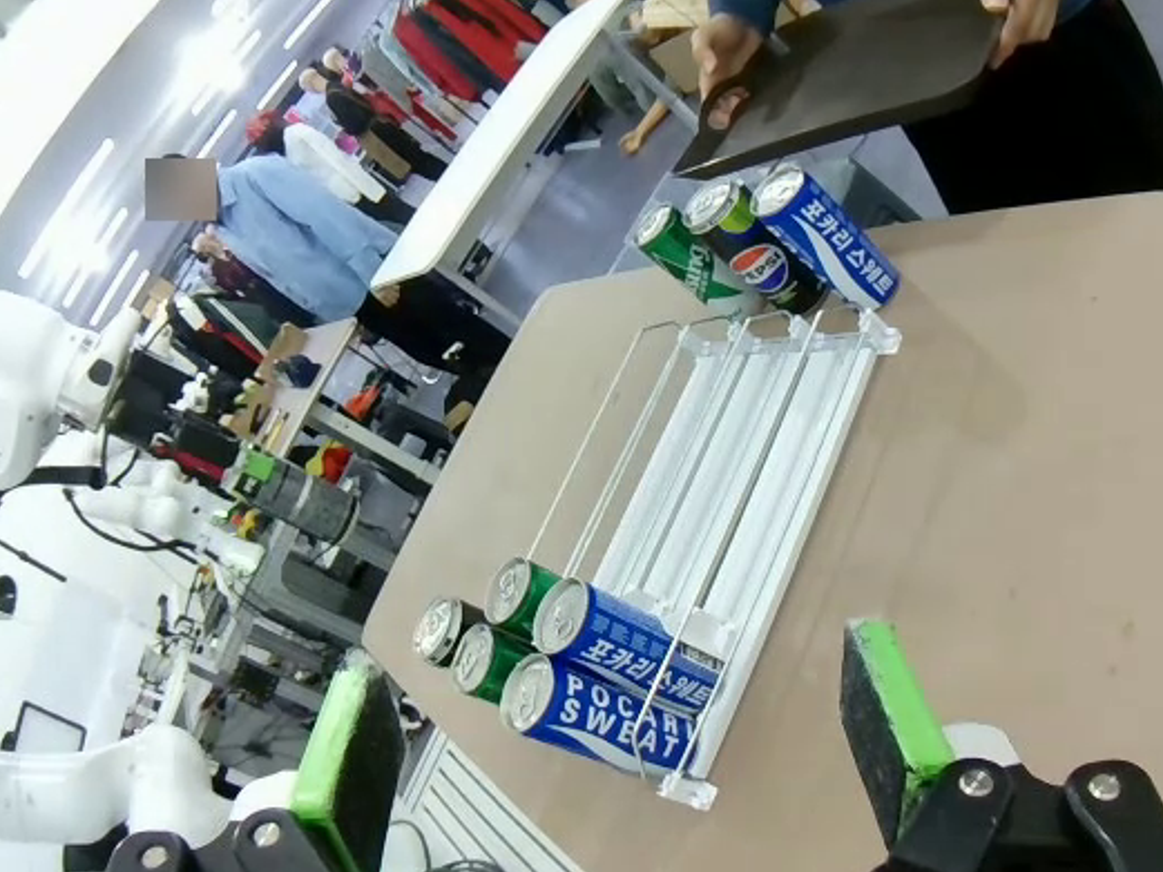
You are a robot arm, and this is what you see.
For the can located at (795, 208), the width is 50 mm.
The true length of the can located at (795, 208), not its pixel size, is 135 mm.
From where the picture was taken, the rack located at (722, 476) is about 670 mm away.
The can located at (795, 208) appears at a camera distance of 580 mm.
